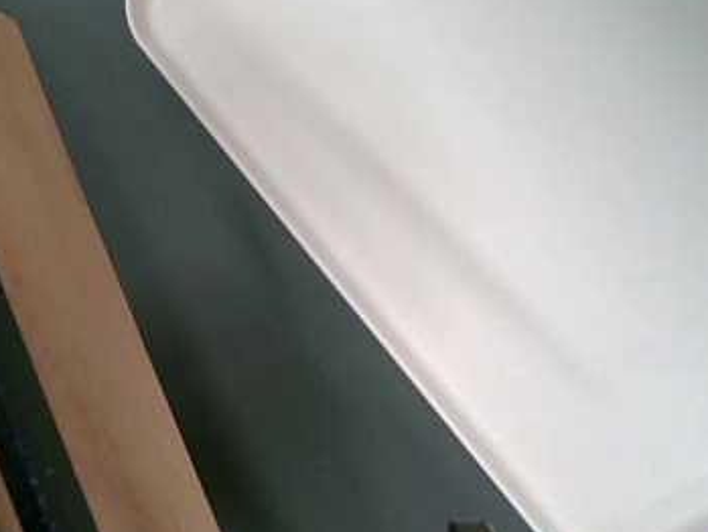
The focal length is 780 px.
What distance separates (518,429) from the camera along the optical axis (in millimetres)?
375

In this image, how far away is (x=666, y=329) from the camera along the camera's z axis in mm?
354

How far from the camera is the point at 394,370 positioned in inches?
15.29

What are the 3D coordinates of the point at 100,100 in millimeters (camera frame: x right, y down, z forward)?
(-138, -90, 412)

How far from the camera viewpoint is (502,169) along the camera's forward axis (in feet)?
1.192

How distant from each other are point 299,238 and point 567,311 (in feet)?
0.423

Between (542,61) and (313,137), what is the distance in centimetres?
11.0

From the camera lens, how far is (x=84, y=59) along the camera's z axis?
41.2cm

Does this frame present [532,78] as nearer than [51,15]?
Yes

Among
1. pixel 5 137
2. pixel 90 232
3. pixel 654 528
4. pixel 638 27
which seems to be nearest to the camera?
pixel 5 137

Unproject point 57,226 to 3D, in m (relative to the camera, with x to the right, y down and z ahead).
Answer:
(-0.088, -0.012, 0.225)

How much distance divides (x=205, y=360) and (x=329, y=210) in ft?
0.351

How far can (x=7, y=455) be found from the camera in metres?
0.130

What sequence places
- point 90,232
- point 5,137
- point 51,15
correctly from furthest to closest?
1. point 51,15
2. point 90,232
3. point 5,137

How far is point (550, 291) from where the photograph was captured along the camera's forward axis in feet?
1.194

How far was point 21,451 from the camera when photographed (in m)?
0.130

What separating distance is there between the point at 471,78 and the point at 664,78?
79 millimetres

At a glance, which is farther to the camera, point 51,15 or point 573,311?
point 51,15

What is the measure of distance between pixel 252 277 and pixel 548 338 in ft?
0.481

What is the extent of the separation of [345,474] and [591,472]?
0.117 meters

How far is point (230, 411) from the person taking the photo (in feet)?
1.359

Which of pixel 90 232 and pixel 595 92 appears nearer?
pixel 90 232

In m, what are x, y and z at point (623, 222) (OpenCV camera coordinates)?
(0.115, -0.019, 0.353)
